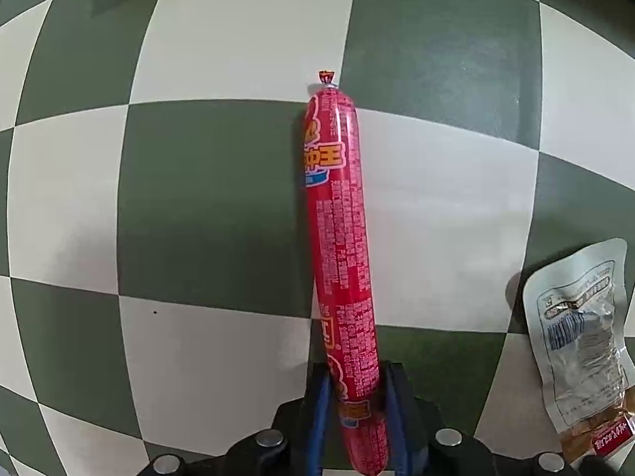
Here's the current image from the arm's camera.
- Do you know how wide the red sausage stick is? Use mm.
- About 15 mm
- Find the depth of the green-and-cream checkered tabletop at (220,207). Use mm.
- About 103 mm
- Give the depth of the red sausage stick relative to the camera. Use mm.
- About 93 mm
